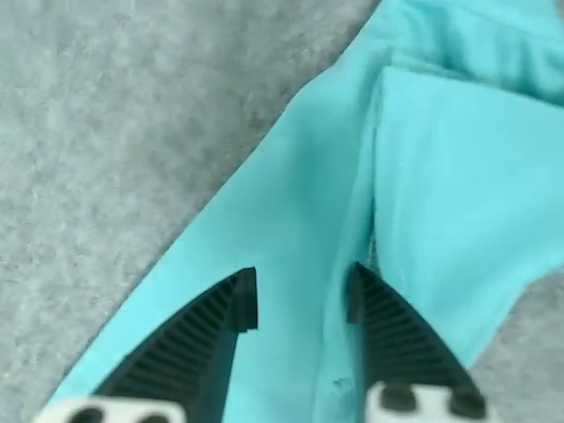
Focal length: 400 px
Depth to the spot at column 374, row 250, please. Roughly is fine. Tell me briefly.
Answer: Somewhere near 0.14 m.
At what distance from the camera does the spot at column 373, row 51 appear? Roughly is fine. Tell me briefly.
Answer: Somewhere near 0.14 m.
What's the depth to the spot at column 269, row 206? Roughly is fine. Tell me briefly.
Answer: Around 0.17 m.
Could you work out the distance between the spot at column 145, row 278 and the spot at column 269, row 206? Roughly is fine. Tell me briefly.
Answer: Roughly 0.07 m in a straight line.
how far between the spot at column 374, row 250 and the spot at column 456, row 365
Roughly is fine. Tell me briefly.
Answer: Roughly 0.06 m in a straight line.
